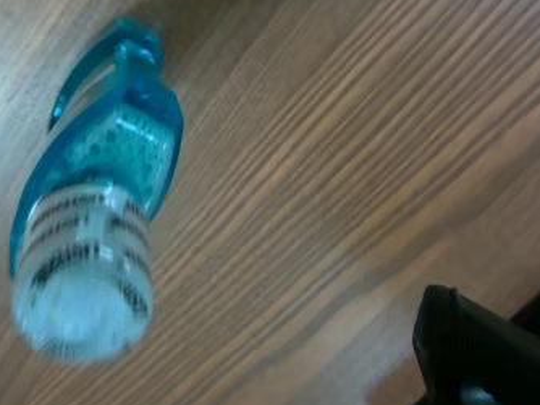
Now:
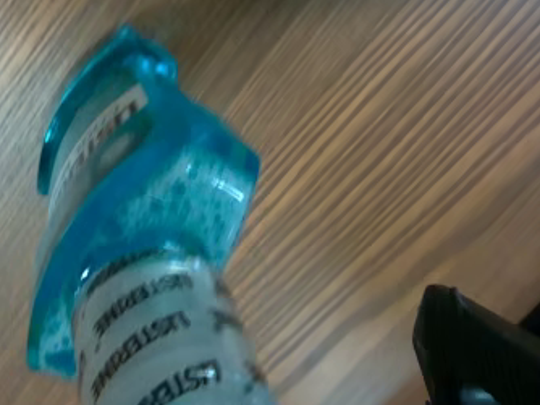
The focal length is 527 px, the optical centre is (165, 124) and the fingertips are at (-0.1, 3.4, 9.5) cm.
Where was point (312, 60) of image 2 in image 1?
[297, 46]
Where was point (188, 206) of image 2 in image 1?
[119, 149]
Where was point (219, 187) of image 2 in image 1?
[144, 136]
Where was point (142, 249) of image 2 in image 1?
[78, 178]
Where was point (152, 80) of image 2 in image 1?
[125, 59]
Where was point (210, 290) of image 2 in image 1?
[119, 205]
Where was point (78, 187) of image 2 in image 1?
[50, 140]
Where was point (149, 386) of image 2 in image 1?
[51, 254]
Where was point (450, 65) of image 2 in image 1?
[435, 50]
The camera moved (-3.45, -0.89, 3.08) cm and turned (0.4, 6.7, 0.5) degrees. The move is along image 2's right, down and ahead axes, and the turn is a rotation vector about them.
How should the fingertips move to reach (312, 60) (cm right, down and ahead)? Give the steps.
Same point in image 1: (297, 46)
Lens distortion: small
With the camera's turn undone = (297, 46) rotated by (-0.4, -6.7, -0.5) degrees = (232, 51)
Disparity in x = 232 - 312 = -80 px
Pixels from centre = 232 - 165 = 67 px
Depth = (focal length · move right - pixels from centre · move ahead) / disparity = (527 · (-3.45) - 67 · 3.08) / (-80) = (-1818.15 - 206.36) / (-80) = -2024.51 / (-80) = 25.3 cm
Right of the camera = (x - centre x) · depth / focal length = (312 - 165) · 25.3 / 527 = 7.1 cm
Down from the camera = (y - centre y) · depth / focal length = (60 - 124) · 25.3 / 527 = -3.1 cm
From the fingertips = (right, down, depth) - fingertips = (7.1, -3.1, 25.3) - (-0.1, 3.4, 9.5) = (7.2, -6.5, 15.8) cm
Is that point where the fingertips would close? no
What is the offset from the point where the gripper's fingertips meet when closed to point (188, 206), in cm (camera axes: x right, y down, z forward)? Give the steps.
Same point in image 1: (119, 149)
Lens distortion: small
With the camera's turn undone = (119, 149) rotated by (-0.4, -6.7, -0.5) degrees = (56, 154)
Disparity in x = 56 - 188 = -132 px
Pixels from centre = 56 - 165 = -109 px
Depth = (focal length · move right - pixels from centre · move ahead) / disparity = (527 · (-3.45) - (-109) · 3.08) / (-132) = (-1818.15 - (-335.72)) / (-132) = -1482.43 / (-132) = 11.2 cm
Right of the camera = (x - centre x) · depth / focal length = (188 - 165) · 11.2 / 527 = 0.5 cm
Down from the camera = (y - centre y) · depth / focal length = (206 - 124) · 11.2 / 527 = 1.7 cm
From the fingertips = (right, down, depth) - fingertips = (0.5, 1.7, 11.2) - (-0.1, 3.4, 9.5) = (0.6, -1.7, 1.7) cm
Is that point where the fingertips would close? no
